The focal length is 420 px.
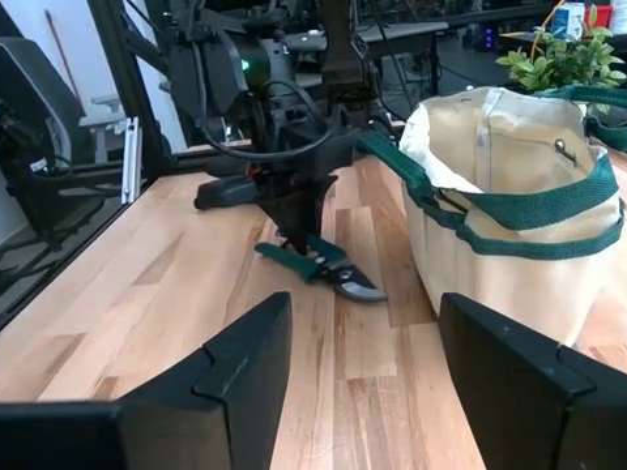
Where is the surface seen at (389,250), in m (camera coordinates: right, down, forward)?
(0.079, 0.016, 0.437)

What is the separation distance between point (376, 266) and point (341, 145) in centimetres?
12.1

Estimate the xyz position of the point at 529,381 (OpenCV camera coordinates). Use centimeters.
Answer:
(3.5, 2.4, 6.6)

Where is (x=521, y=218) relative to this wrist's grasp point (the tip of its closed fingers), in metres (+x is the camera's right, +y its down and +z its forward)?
(0.095, -0.028, 0.112)

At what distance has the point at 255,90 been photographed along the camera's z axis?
34.8 centimetres

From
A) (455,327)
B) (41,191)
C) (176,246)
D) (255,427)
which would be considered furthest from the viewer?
(41,191)

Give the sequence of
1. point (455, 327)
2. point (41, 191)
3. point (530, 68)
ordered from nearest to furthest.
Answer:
point (455, 327) → point (530, 68) → point (41, 191)

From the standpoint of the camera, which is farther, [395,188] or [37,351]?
[395,188]

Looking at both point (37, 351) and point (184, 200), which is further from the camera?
point (184, 200)

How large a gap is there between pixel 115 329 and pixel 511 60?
65.9cm

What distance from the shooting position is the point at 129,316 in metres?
0.402

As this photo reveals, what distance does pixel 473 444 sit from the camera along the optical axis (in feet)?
0.772

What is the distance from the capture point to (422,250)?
308 millimetres

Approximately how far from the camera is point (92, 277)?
1.581 ft

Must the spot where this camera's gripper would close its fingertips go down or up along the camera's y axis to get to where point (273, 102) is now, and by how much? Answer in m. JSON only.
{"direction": "up", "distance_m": 0.132}

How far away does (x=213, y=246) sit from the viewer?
0.508 m

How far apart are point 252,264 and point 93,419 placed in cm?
42.1

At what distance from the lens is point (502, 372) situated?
0.244ft

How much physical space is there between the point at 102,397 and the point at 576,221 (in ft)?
1.094

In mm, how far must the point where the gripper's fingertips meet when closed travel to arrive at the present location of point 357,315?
248

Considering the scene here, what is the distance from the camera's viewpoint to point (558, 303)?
23.9cm

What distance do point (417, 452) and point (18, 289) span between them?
17.92 inches

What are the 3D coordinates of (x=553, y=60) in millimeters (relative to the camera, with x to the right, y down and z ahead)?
(358, -261, 616)

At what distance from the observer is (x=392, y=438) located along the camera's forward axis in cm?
24.7

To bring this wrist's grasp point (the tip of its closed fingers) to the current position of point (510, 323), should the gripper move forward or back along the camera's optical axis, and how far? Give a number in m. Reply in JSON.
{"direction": "back", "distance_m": 0.023}

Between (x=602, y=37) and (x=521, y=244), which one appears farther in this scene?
(x=602, y=37)

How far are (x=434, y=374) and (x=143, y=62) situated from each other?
0.766 metres
